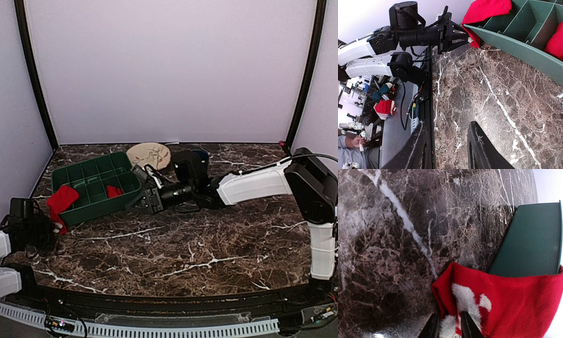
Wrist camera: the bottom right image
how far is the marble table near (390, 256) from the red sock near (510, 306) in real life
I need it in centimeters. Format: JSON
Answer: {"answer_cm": 8.9}
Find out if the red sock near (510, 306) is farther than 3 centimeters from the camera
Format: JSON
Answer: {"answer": true}
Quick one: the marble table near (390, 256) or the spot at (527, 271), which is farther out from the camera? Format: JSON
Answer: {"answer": "spot at (527, 271)"}
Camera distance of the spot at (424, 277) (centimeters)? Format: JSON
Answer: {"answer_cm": 9.1}
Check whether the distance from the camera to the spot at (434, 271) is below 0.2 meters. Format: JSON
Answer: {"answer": true}
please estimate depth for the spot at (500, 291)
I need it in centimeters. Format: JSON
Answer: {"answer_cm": 8.0}
